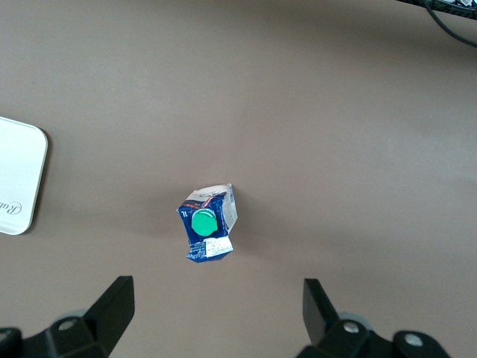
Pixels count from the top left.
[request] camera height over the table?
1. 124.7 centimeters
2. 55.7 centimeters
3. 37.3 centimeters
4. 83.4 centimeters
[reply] 2.
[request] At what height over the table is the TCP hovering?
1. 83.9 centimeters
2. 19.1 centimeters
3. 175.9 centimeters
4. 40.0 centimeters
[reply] 4.
